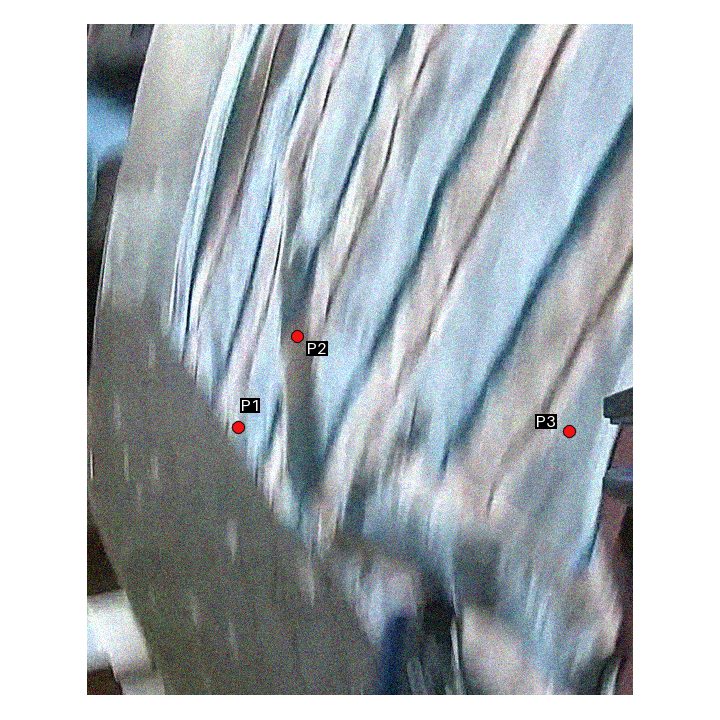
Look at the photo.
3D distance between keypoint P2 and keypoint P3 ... 177 mm
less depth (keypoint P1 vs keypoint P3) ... keypoint P3
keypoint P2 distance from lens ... 360 mm
